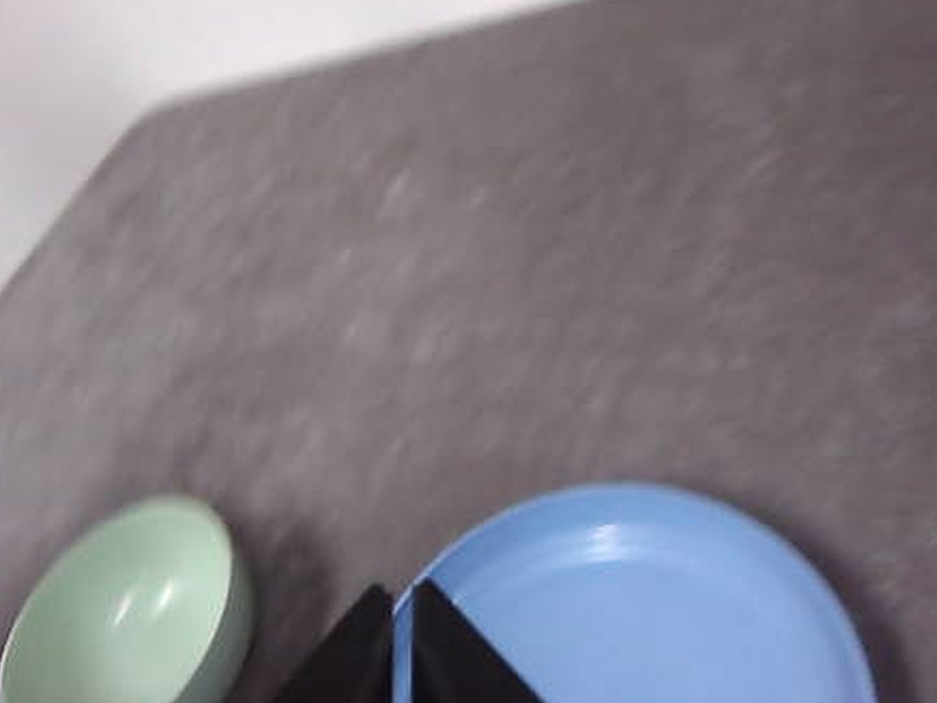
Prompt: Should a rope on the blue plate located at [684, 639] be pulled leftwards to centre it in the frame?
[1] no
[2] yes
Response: 2

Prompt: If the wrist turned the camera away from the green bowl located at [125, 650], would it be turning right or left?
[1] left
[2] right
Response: 2

